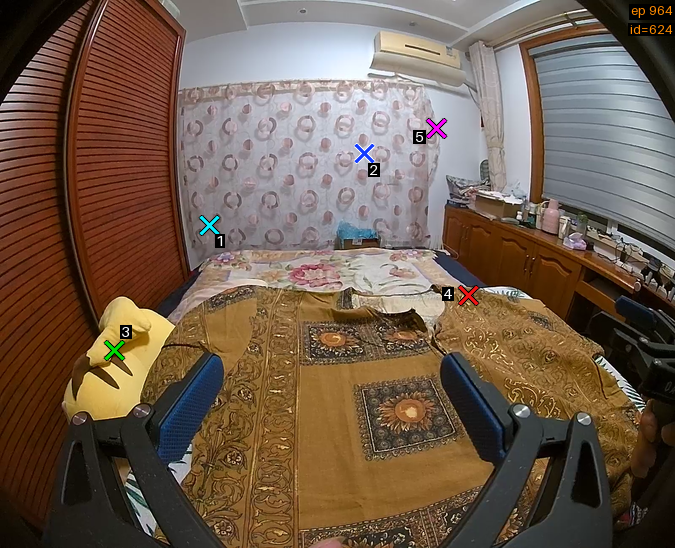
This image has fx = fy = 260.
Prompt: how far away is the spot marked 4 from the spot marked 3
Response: 0.75 m

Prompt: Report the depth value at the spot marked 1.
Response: 2.01 m

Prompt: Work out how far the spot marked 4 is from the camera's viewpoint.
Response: 0.46 m

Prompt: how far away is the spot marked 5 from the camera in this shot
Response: 1.89 m

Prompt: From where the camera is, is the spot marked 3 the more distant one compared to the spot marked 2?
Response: No

